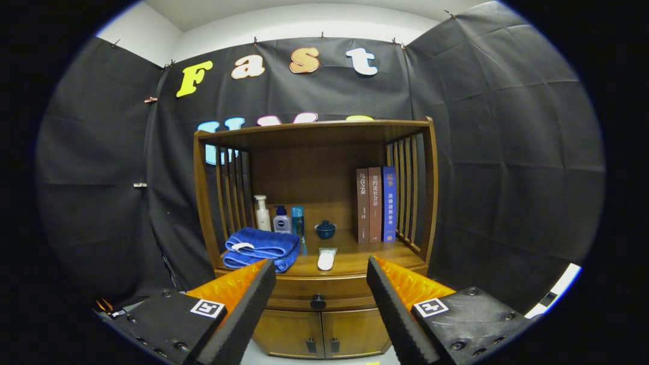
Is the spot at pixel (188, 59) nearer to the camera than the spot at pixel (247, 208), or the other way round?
the spot at pixel (247, 208)
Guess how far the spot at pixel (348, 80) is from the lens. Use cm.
approx. 110.4 cm
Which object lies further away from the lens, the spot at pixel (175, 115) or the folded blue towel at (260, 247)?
the spot at pixel (175, 115)
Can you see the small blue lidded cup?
yes
